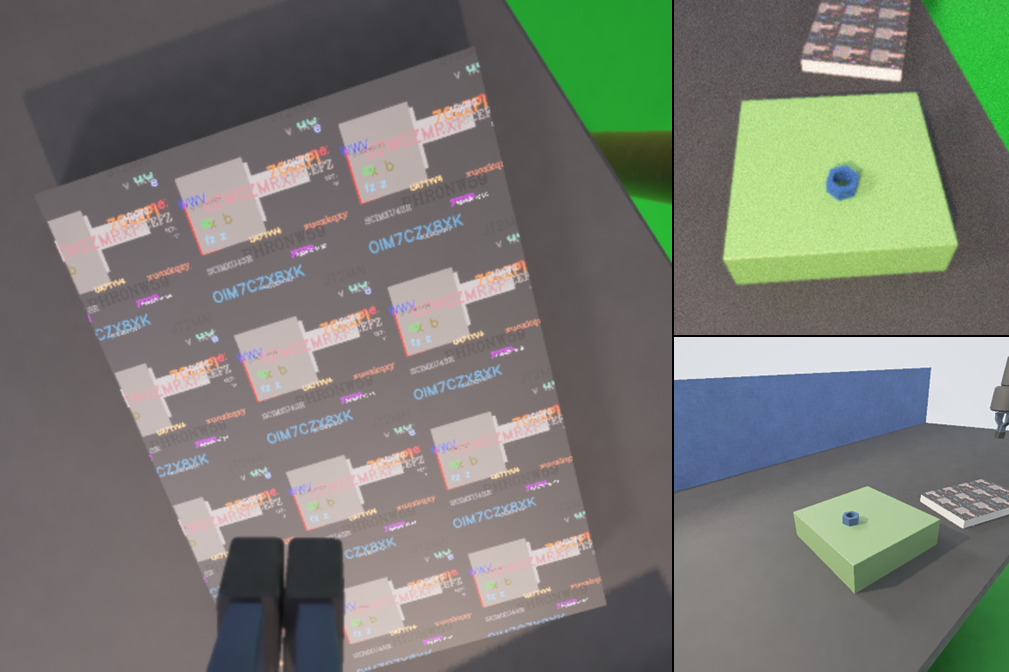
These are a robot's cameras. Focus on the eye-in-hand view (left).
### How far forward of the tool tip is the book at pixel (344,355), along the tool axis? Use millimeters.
152

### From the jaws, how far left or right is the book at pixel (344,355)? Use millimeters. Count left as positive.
-14

